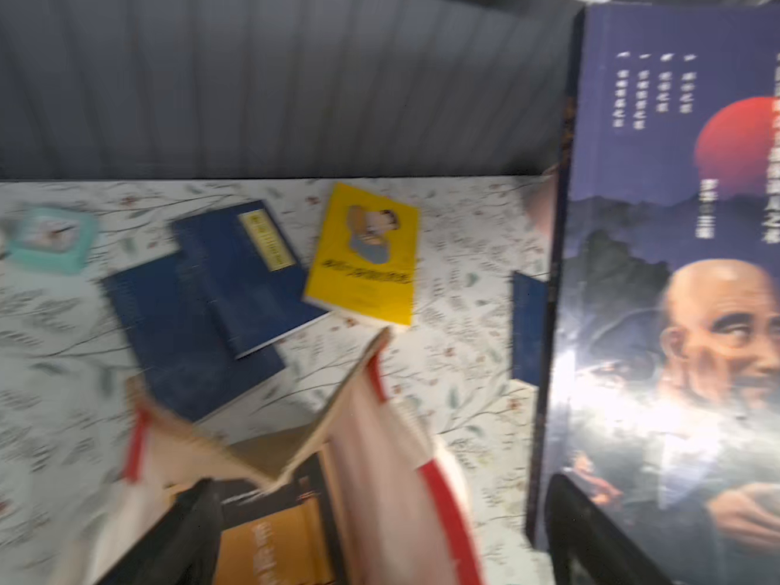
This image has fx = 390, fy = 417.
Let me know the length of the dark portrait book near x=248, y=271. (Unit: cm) ~18.3 centimeters
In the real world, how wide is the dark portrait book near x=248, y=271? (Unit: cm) ~12.3 centimeters
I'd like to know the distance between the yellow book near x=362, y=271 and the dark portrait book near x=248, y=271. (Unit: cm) ~14.9 centimeters
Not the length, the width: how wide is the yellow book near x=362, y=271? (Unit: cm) ~14.2 centimeters
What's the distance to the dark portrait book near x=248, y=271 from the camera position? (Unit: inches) ~19.2 inches
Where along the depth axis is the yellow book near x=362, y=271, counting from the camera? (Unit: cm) ~54.2 centimeters
